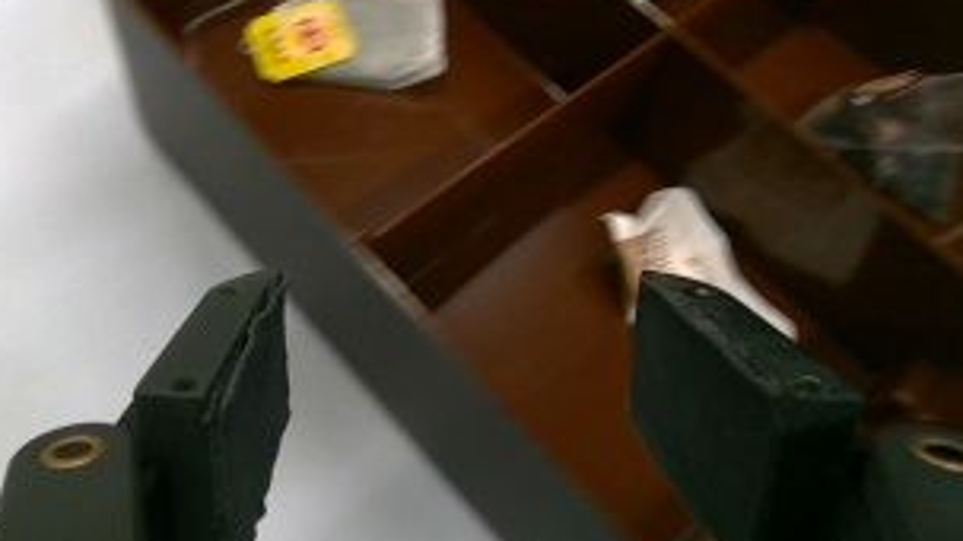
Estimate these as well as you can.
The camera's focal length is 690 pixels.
Q1. Which way would a fan aimed from the tag at (300, 36) at the white packet at (669, 240) push the air, left or right as seen by the camera?
A1. right

Q2. Suppose someone rolled the white packet at (669, 240) directly at the tag at (300, 36). Would it head toward the right or left of the photo?
A2. left

